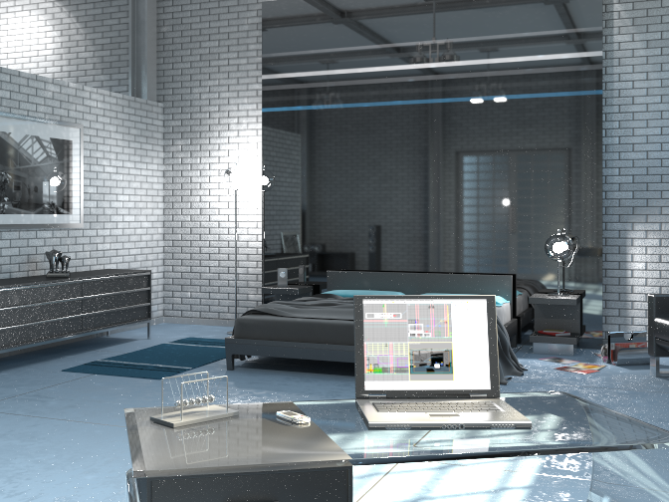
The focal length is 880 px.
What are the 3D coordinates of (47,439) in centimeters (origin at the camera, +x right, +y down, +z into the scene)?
(-156, 103, 475)

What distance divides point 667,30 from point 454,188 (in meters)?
2.36

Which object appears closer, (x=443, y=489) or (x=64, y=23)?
(x=443, y=489)

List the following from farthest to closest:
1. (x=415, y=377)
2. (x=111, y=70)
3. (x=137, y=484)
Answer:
1. (x=111, y=70)
2. (x=415, y=377)
3. (x=137, y=484)

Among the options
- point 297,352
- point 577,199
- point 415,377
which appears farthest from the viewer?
point 577,199

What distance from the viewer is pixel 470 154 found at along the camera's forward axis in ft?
28.2

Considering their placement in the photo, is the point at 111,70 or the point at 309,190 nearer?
the point at 309,190

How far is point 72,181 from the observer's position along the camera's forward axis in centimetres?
830

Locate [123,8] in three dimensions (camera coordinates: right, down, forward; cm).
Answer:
(-245, -282, 1003)

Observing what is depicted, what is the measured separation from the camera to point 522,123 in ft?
27.7

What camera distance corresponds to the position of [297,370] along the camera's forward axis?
7021 millimetres

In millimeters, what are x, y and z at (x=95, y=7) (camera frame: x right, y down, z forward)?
(-2825, -2876, 10159)

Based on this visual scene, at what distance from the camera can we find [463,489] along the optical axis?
4027mm

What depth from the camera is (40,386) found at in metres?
6.19

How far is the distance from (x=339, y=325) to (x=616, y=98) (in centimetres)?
360

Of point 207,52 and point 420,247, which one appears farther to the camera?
point 207,52

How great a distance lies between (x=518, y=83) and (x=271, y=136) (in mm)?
2578

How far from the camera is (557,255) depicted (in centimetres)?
805

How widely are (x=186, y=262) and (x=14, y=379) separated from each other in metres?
3.60

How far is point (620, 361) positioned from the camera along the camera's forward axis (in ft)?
24.2

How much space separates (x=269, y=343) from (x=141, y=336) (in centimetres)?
253

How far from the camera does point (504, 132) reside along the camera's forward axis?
8.49 metres

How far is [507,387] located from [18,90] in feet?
15.7
